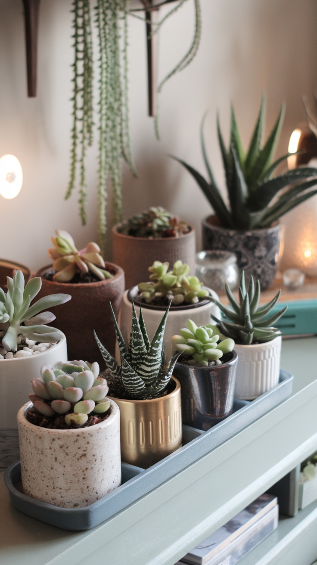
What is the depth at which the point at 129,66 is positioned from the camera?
111cm

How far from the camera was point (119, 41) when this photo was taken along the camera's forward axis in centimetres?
107

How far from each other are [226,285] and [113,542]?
0.35m

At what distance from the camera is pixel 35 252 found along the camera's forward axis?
3.34 ft

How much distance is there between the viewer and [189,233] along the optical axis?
3.26ft

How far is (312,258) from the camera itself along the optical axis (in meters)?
1.28

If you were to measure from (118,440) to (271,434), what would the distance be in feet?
0.96

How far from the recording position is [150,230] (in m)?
1.00

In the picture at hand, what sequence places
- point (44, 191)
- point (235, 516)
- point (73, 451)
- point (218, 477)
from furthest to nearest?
point (44, 191) > point (235, 516) > point (218, 477) > point (73, 451)

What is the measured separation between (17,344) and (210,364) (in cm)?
23

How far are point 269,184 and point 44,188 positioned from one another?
43cm

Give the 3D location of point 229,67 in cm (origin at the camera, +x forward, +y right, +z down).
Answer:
(135, 17, -51)

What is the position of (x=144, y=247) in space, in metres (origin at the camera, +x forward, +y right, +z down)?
(0.96, -0.02, -0.06)

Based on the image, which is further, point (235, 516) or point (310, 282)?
point (310, 282)

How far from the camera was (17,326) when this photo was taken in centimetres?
65

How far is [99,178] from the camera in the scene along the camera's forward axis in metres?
0.98

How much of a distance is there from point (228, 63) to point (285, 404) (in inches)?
34.8

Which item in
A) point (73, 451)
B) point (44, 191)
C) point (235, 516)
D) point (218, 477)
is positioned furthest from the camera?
point (44, 191)

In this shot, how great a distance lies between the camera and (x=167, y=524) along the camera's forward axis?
1.99 ft

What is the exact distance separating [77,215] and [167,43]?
423 mm

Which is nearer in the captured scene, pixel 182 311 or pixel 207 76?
pixel 182 311

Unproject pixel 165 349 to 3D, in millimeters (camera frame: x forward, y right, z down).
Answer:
(721, 9, 86)

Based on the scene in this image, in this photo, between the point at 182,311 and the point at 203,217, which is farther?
the point at 203,217
